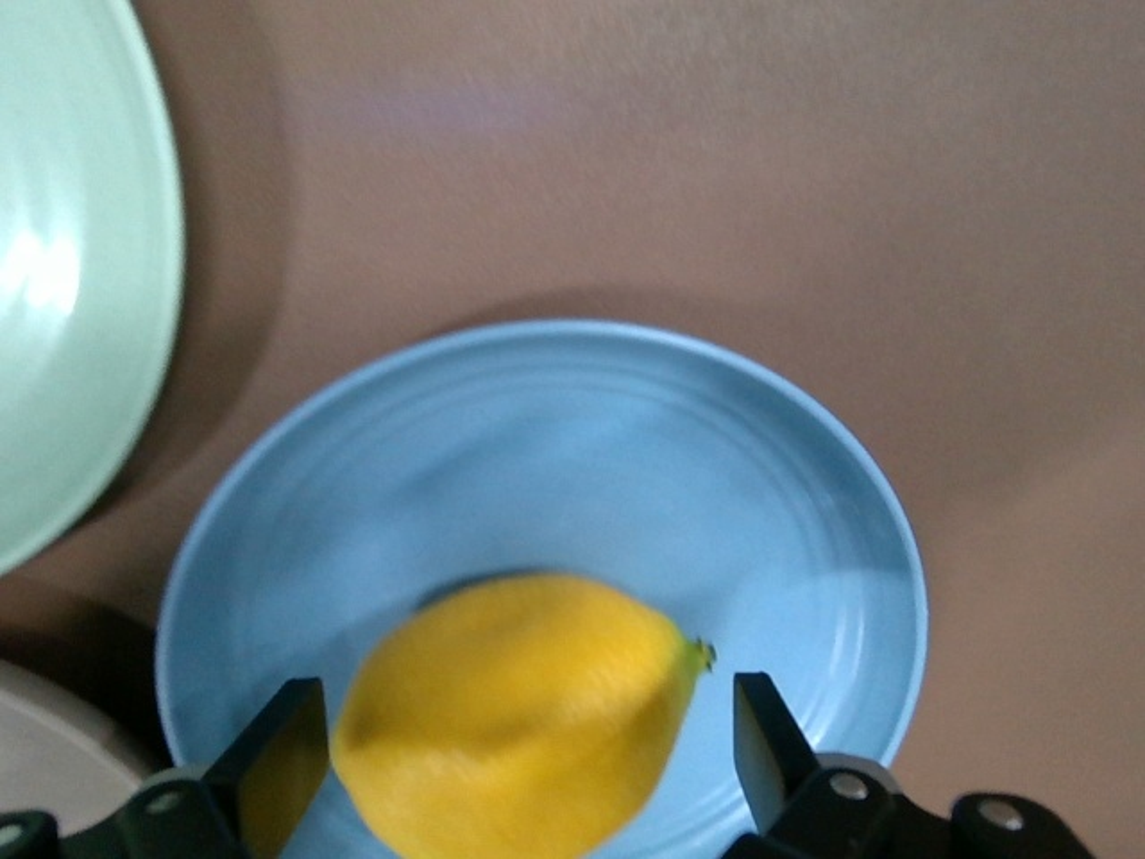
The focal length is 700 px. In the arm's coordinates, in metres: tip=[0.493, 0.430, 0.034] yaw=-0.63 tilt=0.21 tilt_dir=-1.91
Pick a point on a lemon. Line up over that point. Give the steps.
Lemon: at (521, 704)
Spot straight below the gripper: (531, 684)
Error right in the image ≈ -0.003 m
Error up in the image ≈ 0.000 m
Image right, in the arm's axes = (cos(yaw), sin(yaw)) = (cos(-0.63), sin(-0.63)) = (0.808, -0.589)
Image up, in the arm's axes = (-sin(yaw), cos(yaw)) = (0.589, 0.808)
Move = error right × image right + error up × image up = -0.003 × (0.808, -0.589) + 0.000 × (0.589, 0.808) = (-0.002, 0.002) m
Goal = tip + move = (0.493, 0.430) + (-0.002, 0.002) = (0.491, 0.432) m
Distance to move = √((-0.002)² + 0.002²) = 0.003 m
Lined up to begin with (within 0.02 m)? 0.003 < 0.02, so yes
